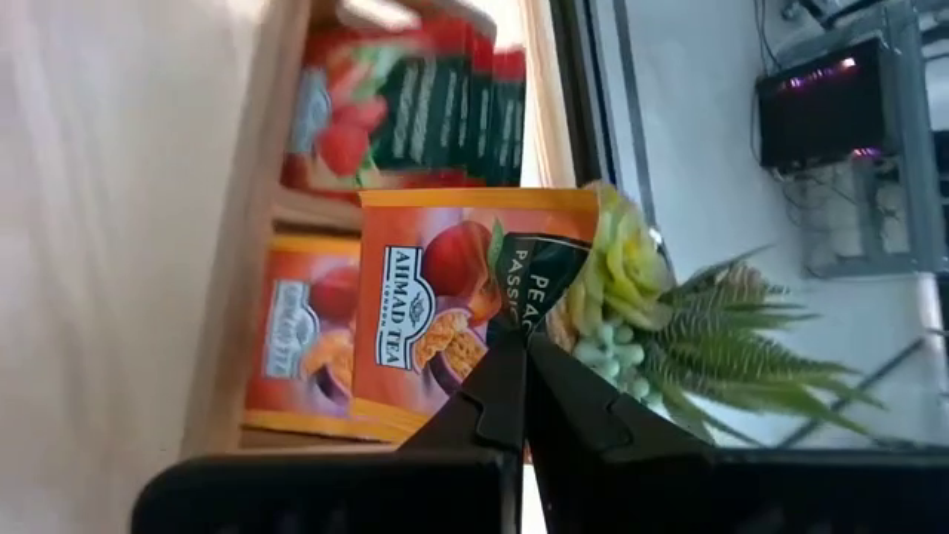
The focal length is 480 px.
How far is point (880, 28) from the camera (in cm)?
195.3
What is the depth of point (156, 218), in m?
0.167
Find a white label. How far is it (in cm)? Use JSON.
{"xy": [407, 309], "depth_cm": 12.6}
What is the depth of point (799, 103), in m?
2.125
